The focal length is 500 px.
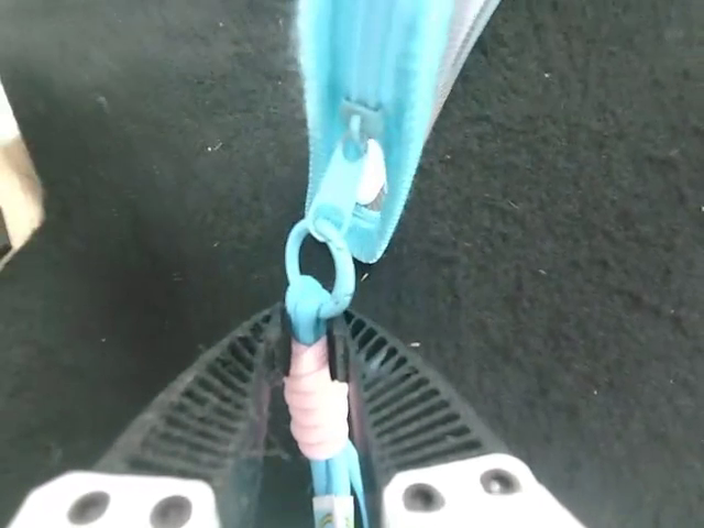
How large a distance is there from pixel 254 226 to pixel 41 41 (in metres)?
0.089

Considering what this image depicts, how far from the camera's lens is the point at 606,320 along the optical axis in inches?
7.17

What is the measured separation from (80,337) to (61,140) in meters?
0.061

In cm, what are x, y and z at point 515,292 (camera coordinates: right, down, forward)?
(6.0, 1.2, 17.7)

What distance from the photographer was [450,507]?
0.074 metres

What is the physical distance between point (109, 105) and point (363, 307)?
4.09 inches

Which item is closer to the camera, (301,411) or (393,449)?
(393,449)

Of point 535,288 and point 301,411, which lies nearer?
point 301,411

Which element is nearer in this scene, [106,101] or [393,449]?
[393,449]

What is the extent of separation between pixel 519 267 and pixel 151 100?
138mm

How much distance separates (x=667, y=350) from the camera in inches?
7.24

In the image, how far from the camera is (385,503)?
0.248 ft

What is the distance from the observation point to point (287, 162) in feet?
0.552

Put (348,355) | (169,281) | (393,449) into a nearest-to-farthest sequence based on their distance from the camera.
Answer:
(393,449) < (348,355) < (169,281)

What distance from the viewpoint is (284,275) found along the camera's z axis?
16.1 centimetres

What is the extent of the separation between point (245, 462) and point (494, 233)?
0.403 ft

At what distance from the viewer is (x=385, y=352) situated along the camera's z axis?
0.111 metres

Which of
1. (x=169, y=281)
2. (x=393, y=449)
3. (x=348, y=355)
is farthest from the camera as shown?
(x=169, y=281)

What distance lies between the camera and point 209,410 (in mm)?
94

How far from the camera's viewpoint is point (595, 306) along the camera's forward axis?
182 millimetres

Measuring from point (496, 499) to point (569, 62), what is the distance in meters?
0.181

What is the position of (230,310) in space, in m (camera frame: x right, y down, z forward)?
(-0.036, 0.016, 0.155)

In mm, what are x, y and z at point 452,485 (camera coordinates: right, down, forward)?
(16, 35, 78)
